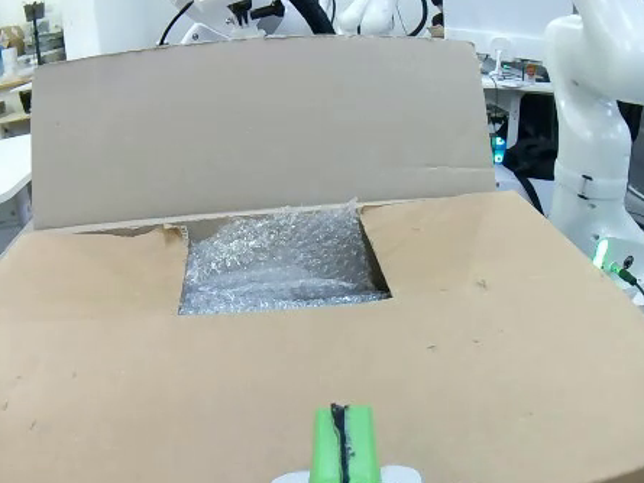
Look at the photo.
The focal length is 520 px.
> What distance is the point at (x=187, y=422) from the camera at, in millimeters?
Approx. 170 millimeters.
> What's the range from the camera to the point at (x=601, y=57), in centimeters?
Approx. 56.4 centimeters.
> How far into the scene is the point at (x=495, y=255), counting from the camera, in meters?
Approx. 0.285 meters.
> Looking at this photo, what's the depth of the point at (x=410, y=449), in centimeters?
Approx. 15.9 centimeters.
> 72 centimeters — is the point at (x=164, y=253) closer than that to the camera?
Yes.
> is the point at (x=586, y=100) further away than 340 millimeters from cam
Yes.
